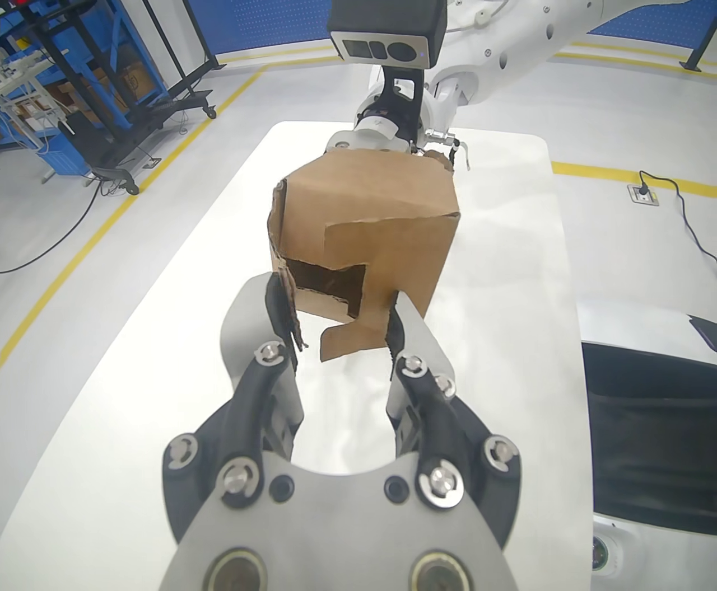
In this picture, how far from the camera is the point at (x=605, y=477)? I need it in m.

Looking through the camera, the point at (x=605, y=477) is about 0.464 metres away.

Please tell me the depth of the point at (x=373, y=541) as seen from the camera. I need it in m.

The point at (x=373, y=541) appears at a camera distance of 0.053 metres.

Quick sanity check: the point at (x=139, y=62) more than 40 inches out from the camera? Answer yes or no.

Yes.

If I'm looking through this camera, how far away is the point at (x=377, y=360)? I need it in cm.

The range from the camera to the point at (x=377, y=360) is 32.2 centimetres.

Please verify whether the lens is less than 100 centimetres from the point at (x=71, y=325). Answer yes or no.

No.

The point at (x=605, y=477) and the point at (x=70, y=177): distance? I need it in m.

As the crow flies, the point at (x=605, y=477) to the point at (x=70, y=177) is 3.505 metres.

